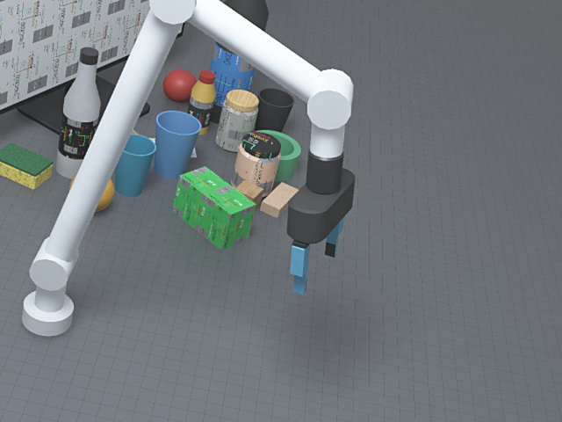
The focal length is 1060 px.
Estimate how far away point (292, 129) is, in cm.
214.1
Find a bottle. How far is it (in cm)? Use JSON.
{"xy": [203, 99], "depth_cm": 199.8}
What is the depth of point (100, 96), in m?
2.056
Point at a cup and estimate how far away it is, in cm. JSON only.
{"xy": [175, 142], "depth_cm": 183.9}
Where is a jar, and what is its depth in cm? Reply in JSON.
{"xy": [257, 161], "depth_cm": 185.4}
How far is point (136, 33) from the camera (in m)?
2.044
